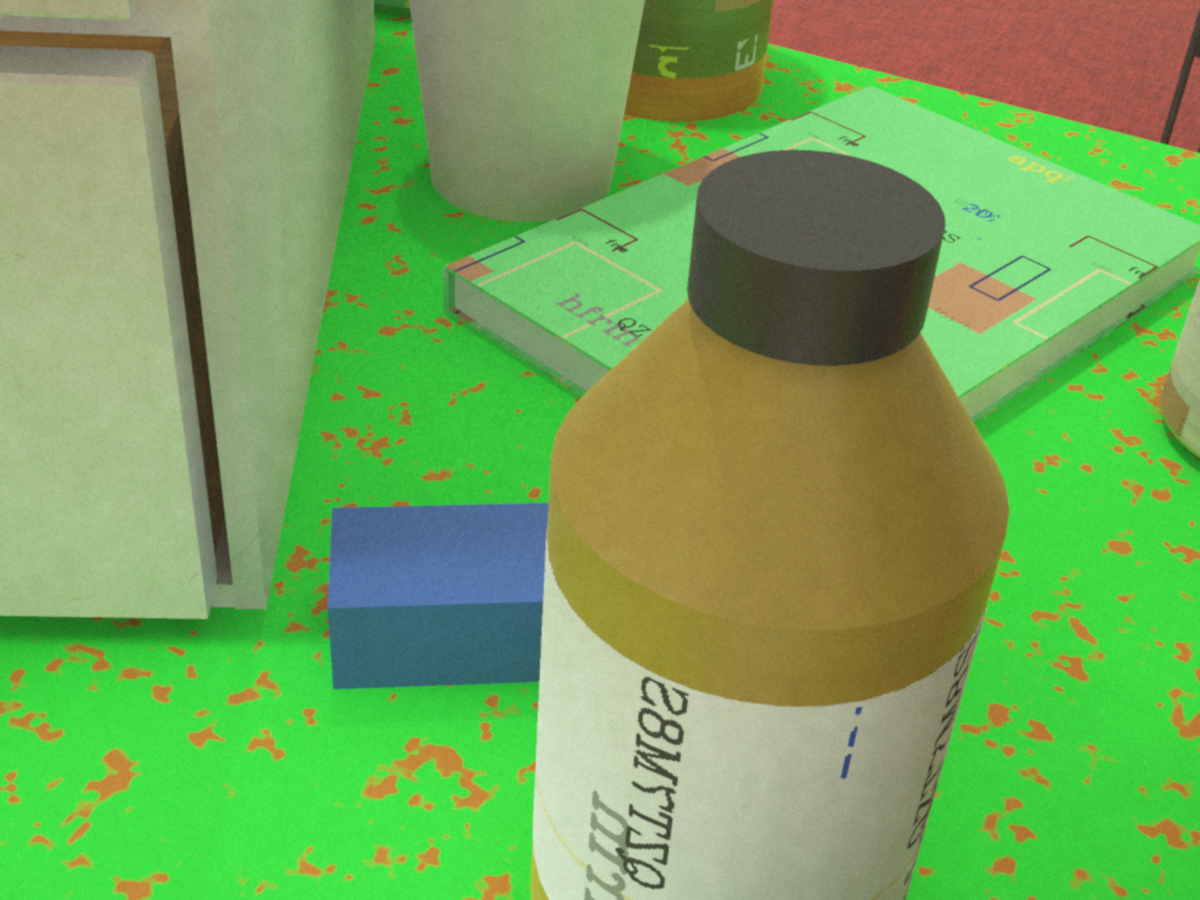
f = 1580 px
Say whether pixel (x=281, y=278) sits closer to the lens than the bottle @ (x=765, y=561) does.
1) No 2) Yes
1)
Quick one: pixel (x=74, y=90) nearer the lens than pixel (x=677, y=272)?
1) Yes 2) No
1)
Find the distance between pixel (x=888, y=103) and the camera.
1) 0.50 m 2) 0.32 m 3) 0.77 m
1)
How far would I have to move to get from the bottle @ (x=765, y=561) to pixel (x=281, y=278) in a straight line?
1) 0.28 m 2) 0.17 m
2)
Judge whether pixel (x=750, y=403) lies more than 0.4 m away from the camera.
1) Yes 2) No
2)
Give me the range from the camera to pixel (x=1098, y=175).
1) 0.50 m 2) 0.16 m 3) 0.88 m 4) 0.28 m
1)
